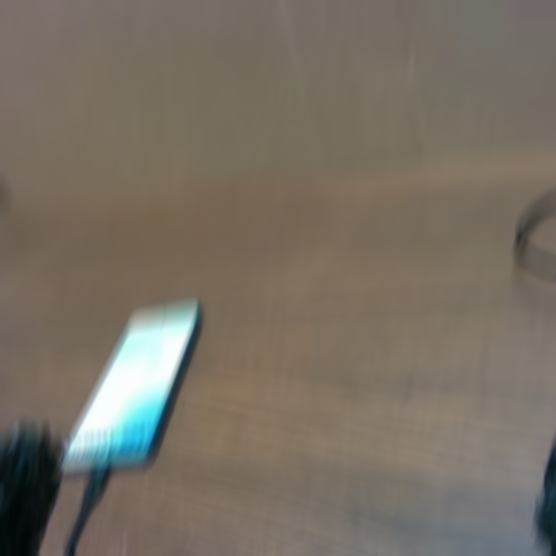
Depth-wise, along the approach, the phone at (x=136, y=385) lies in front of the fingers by 25.9 centimetres.
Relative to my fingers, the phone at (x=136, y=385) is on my left.
